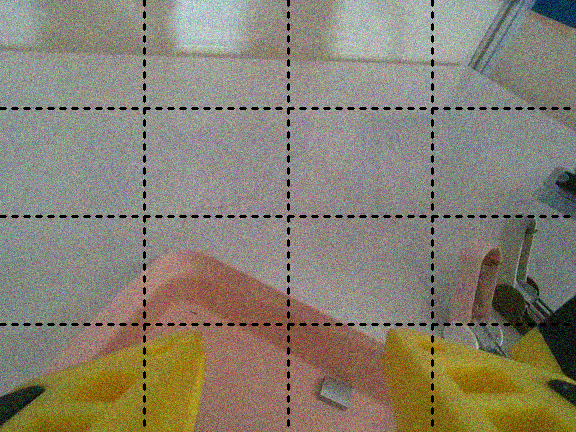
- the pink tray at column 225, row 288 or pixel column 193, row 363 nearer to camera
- Pixel column 193, row 363, I think.
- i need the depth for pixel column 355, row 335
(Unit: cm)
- Maybe 18.5 cm.
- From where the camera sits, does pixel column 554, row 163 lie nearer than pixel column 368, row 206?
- No
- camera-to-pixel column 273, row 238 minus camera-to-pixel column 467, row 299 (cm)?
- It's 5.3 cm farther away.
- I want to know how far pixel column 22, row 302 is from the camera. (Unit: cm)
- Close to 20.0 cm.
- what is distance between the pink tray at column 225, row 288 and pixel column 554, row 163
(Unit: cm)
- roughly 53.0 cm
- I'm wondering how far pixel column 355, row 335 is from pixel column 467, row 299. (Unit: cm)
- Straight line: 9.0 cm.
